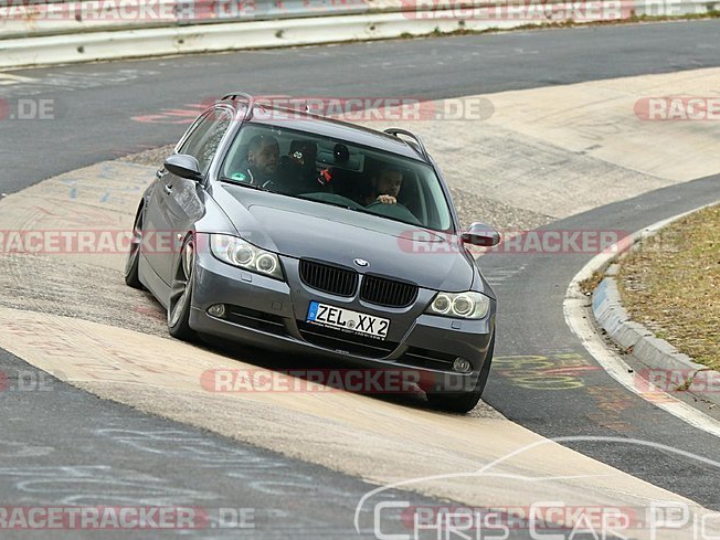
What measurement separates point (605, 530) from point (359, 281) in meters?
5.49

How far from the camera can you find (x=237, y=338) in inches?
689

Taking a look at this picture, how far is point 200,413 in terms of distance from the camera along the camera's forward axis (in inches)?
563

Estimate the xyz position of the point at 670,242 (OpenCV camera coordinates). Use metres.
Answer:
(3.41, -0.30, 31.27)

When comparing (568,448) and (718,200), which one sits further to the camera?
(718,200)

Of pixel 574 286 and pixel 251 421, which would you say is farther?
pixel 574 286

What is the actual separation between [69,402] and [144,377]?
1481 millimetres

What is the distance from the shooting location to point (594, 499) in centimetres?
1366

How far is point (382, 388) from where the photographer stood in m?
18.2

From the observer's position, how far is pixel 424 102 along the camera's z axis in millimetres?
43007

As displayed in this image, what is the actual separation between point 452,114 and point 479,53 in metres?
10.2

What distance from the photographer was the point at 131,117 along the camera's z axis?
38.8 meters

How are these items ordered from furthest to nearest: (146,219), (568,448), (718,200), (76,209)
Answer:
(718,200), (76,209), (146,219), (568,448)

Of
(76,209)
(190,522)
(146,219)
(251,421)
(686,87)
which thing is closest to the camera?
(190,522)

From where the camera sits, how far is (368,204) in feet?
65.6

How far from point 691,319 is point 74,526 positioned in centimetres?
1402

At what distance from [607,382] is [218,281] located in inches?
197

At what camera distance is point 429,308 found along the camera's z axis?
1764cm

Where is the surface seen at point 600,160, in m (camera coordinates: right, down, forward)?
(3.41, -1.55, 40.43)

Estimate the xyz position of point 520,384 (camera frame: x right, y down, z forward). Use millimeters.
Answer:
(1184, 847, 20992)

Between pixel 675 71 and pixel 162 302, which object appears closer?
pixel 162 302

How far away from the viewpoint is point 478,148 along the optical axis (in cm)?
3939

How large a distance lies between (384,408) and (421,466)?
12.2ft
